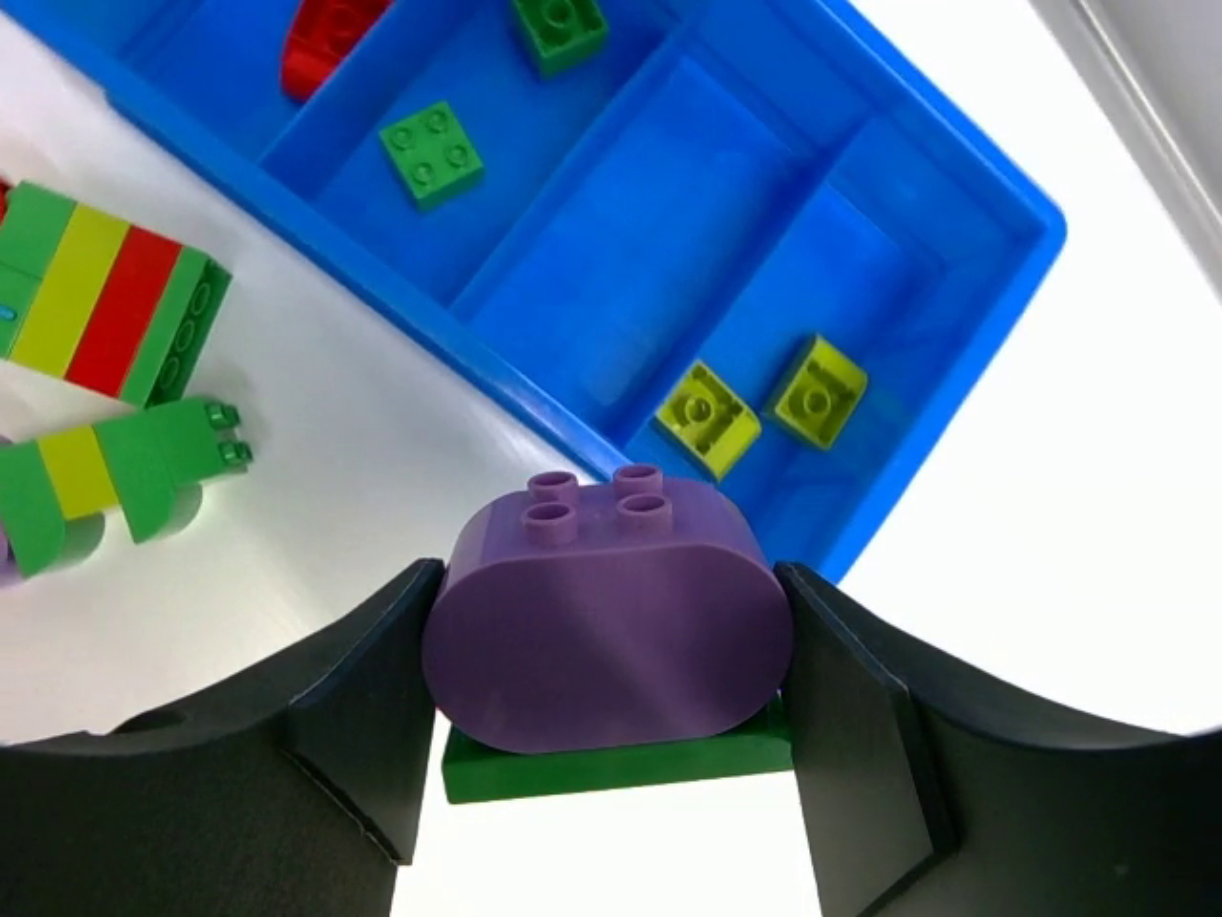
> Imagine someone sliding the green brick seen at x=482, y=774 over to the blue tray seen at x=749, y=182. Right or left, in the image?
right
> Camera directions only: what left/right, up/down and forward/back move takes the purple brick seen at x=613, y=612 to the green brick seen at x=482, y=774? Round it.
0.02 meters left, 0.03 meters down, 0.01 meters forward
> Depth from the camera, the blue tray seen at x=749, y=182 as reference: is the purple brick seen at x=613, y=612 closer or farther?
closer
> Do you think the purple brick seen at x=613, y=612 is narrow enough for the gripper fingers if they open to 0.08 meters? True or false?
true
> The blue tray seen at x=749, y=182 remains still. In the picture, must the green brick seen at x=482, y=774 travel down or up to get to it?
up
